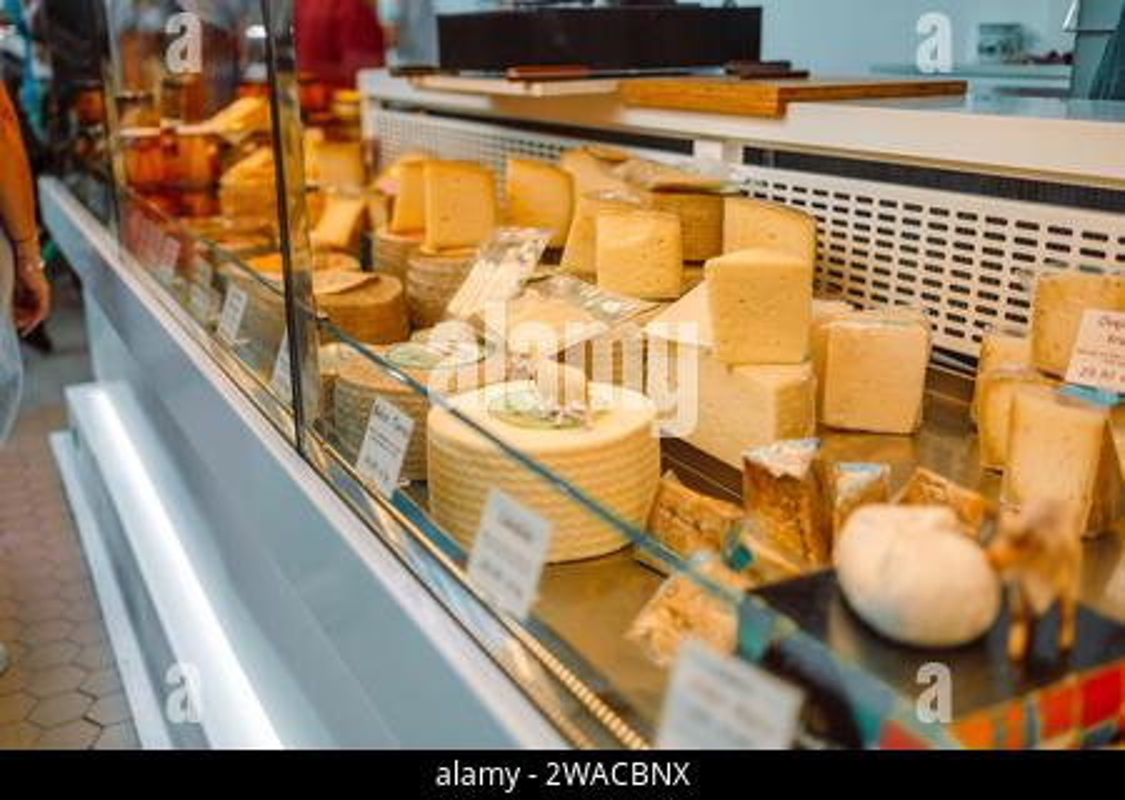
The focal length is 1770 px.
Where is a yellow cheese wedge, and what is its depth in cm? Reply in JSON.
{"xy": [761, 308], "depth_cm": 164.9}
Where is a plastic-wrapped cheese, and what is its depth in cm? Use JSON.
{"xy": [916, 576], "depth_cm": 116.7}
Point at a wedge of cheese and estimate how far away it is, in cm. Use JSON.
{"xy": [1056, 453], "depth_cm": 146.3}
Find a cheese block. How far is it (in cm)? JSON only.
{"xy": [553, 448], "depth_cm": 145.2}
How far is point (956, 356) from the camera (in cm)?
189.0
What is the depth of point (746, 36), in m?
2.525
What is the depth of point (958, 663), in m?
1.178
